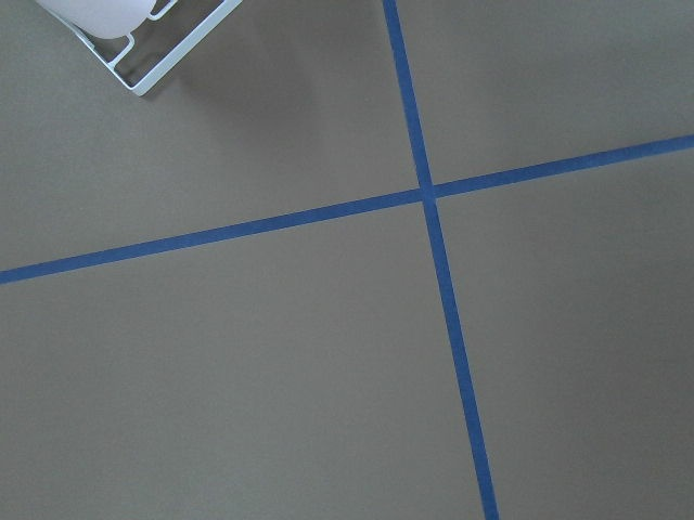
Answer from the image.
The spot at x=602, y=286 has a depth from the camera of 36.4 cm.
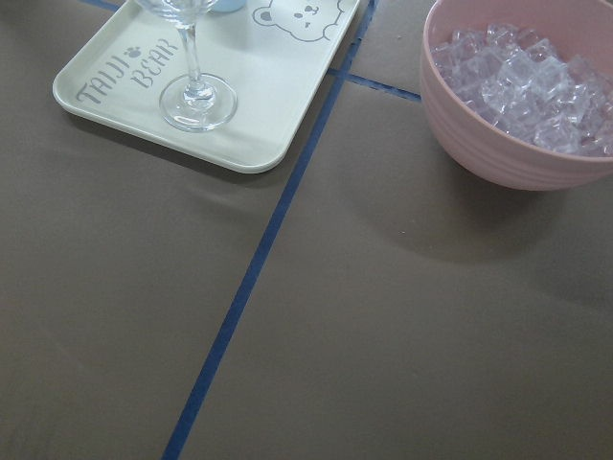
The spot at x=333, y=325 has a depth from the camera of 32.3 cm.
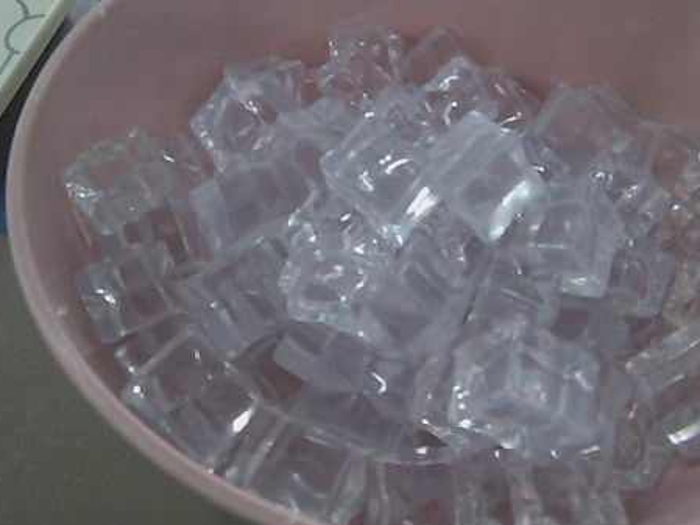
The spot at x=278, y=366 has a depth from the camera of 16.9 cm.
